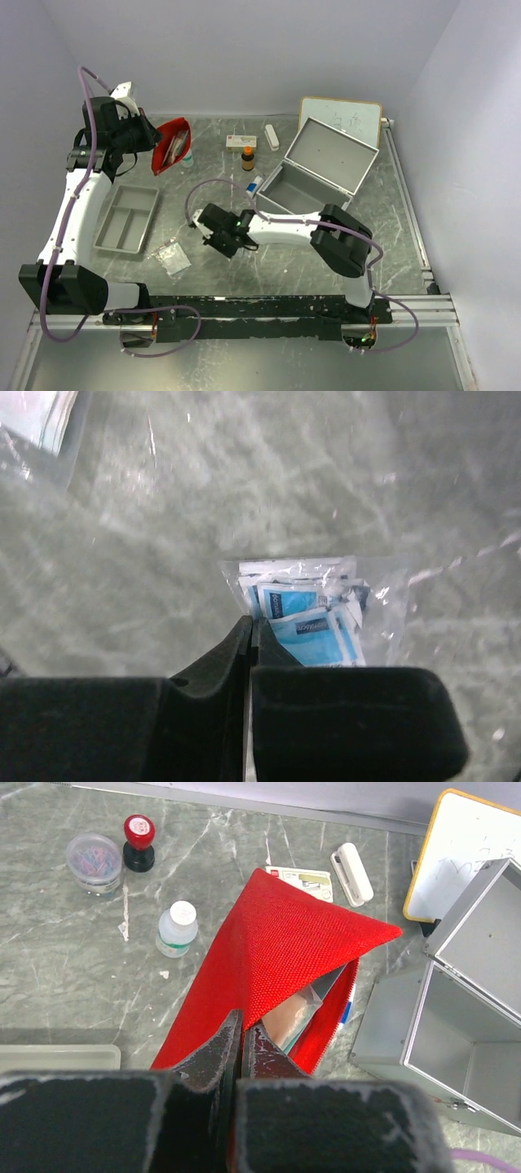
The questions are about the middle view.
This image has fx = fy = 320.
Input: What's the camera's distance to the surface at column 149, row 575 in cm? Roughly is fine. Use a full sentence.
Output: The distance between the lens and the surface at column 149, row 575 is 15 cm.
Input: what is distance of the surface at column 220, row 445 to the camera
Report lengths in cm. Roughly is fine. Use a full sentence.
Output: Relative to the camera, the surface at column 220, row 445 sits at a depth of 13 cm.
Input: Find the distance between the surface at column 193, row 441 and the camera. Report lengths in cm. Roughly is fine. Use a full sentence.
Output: From where the picture was taken, the surface at column 193, row 441 is about 13 cm away.
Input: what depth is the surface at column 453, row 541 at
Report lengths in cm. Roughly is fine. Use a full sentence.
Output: The depth of the surface at column 453, row 541 is 14 cm.
